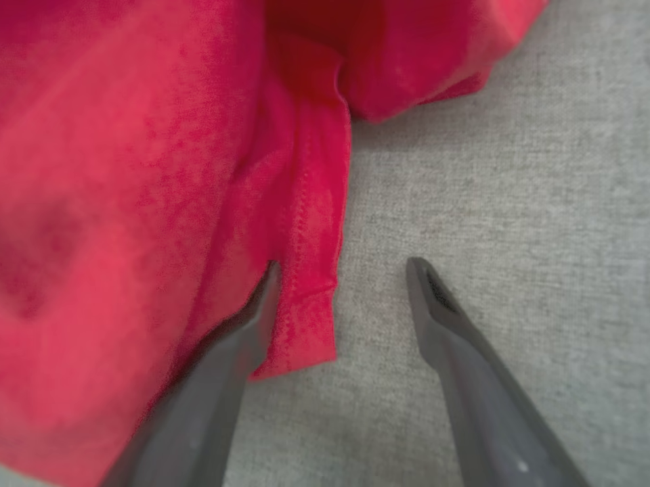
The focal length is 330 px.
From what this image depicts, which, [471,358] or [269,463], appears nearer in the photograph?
[471,358]

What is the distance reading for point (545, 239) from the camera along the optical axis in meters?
0.083

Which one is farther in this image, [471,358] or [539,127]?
[539,127]

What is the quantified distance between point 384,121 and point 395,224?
0.035m

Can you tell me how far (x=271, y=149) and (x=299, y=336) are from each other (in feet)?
0.188

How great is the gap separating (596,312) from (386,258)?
2.04 inches

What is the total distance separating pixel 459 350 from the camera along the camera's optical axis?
71 millimetres

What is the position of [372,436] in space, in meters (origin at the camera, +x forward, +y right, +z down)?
(0.089, 0.013, 0.052)

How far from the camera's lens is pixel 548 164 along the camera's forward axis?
8.8 centimetres

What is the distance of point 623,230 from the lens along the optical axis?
0.077 metres

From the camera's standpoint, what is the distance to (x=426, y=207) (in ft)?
0.320

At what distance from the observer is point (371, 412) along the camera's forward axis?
9.0 centimetres

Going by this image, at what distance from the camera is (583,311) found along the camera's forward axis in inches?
3.01

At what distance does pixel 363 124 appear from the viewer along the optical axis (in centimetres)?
11.4

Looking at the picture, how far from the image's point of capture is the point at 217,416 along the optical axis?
0.067 meters

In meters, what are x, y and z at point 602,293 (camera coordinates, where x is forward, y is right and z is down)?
(0.076, 0.065, 0.012)

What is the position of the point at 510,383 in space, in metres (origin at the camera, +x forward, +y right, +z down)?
(0.065, 0.037, 0.028)

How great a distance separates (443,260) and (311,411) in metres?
0.058

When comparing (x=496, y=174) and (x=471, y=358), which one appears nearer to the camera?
(x=471, y=358)

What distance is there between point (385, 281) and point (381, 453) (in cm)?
4.5
